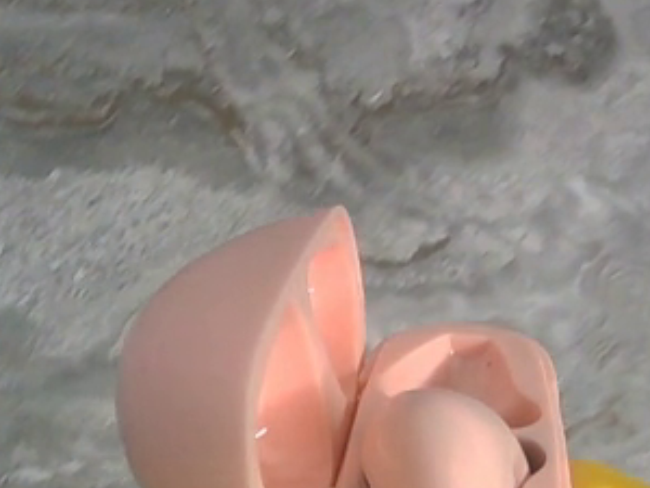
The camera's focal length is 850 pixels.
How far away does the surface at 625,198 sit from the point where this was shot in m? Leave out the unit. 0.340
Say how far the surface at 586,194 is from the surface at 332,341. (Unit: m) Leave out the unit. 0.263
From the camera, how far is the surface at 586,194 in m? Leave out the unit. 0.331
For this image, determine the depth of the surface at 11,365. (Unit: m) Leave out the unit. 0.208
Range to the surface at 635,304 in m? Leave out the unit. 0.304
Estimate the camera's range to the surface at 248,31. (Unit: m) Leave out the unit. 0.310
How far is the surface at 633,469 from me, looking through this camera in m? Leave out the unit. 0.257
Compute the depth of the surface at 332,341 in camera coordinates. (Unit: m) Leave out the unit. 0.091
